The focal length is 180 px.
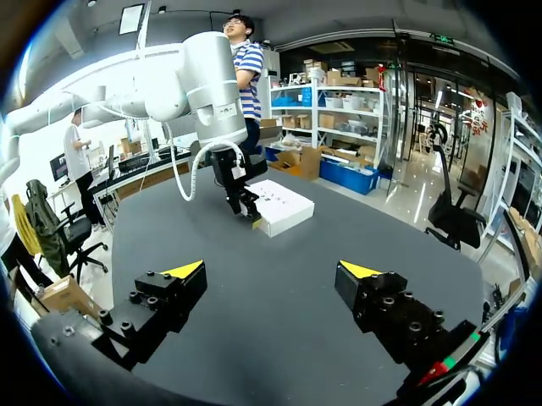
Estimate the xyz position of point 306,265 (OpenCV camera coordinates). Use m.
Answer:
(0.062, 0.116, 0.320)

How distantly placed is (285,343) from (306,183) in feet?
1.773

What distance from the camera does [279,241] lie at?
382 mm

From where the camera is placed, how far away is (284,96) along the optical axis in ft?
10.776

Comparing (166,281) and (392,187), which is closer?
(166,281)

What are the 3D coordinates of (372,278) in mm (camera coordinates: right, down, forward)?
(50, 38, 75)

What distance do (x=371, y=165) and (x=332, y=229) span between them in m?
2.330

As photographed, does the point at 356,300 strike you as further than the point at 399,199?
No

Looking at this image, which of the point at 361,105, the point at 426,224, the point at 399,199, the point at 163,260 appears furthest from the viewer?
the point at 361,105

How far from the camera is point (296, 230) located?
0.413m

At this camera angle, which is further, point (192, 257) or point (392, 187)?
point (392, 187)

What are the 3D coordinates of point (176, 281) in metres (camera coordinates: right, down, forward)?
(-0.044, 0.035, 0.067)

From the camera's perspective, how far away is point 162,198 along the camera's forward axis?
590 millimetres

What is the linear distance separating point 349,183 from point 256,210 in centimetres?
214.0

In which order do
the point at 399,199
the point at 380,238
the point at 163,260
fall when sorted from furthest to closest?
the point at 399,199 > the point at 380,238 > the point at 163,260

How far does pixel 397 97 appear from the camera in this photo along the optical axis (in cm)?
150.6

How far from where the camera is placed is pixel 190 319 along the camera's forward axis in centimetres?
21.7

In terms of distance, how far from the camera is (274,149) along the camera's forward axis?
303.5 centimetres

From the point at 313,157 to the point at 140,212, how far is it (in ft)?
7.404

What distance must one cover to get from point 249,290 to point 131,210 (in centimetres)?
56.3

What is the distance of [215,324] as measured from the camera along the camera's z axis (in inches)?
8.44

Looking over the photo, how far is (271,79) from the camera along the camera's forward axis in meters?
3.209

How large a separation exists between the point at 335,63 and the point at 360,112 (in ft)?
5.477
